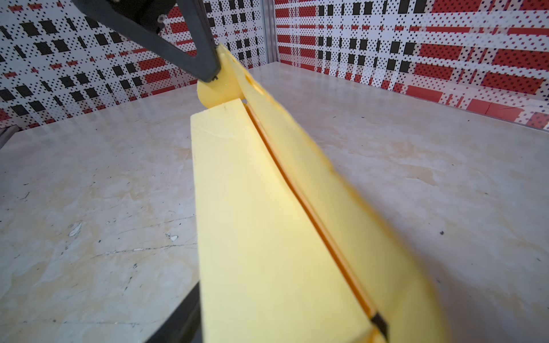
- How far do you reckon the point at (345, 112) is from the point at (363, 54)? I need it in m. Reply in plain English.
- From the point at (345, 112) to the point at (363, 54) it is 0.236 m.
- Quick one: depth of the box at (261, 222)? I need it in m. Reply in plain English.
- In this image, the depth of the box at (261, 222) is roughly 0.070 m.
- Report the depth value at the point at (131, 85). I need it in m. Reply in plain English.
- Measured from the camera, the point at (131, 85) is 0.548 m away.
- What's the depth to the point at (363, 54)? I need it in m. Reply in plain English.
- The distance from the camera to the point at (363, 54) comes out to 0.490 m.
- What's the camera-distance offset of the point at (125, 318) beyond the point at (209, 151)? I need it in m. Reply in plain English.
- Depth-wise, the point at (125, 318) exceeds the point at (209, 151) by 0.038 m.
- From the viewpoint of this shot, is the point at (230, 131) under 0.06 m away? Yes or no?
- No
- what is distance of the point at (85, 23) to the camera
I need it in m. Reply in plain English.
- The point at (85, 23) appears at a camera distance of 0.452 m.
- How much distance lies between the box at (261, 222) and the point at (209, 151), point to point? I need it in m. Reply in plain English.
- As the crow flies, the box at (261, 222) to the point at (209, 151) is 0.055 m.
